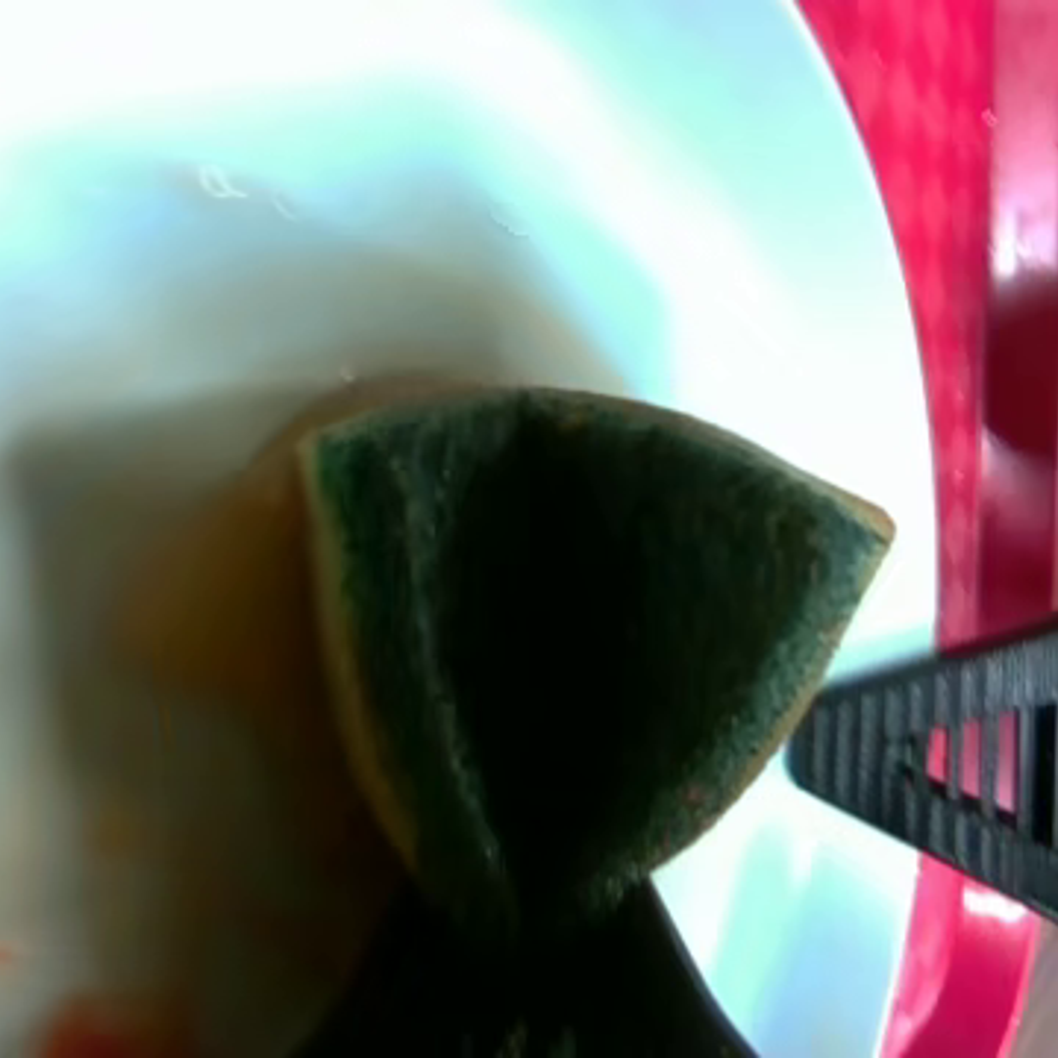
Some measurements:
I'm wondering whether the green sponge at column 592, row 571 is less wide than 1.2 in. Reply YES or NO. NO
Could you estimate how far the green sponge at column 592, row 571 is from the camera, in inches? 3.2 in
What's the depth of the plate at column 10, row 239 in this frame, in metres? 0.066 m
